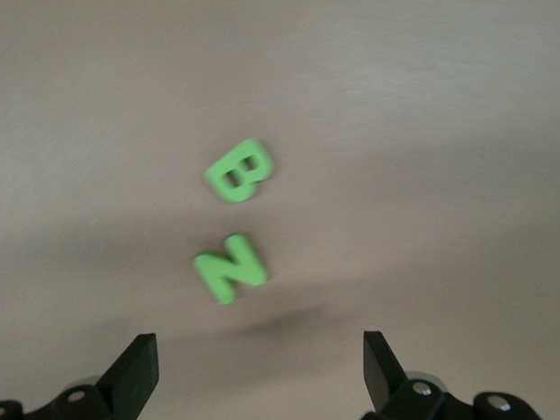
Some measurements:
point column 312, row 268 z-depth ... 20.4 cm
point column 477, row 210 observed depth ... 20.2 cm
point column 340, row 299 z-depth ... 20.7 cm
point column 251, row 62 compared to point column 232, row 410, nearer ... point column 251, row 62
distance between point column 144, row 43 and point column 251, row 62 ... 5.7 cm
point column 144, row 43 distance to camera ... 18.3 cm
depth at point column 252, row 243 ... 20.0 cm
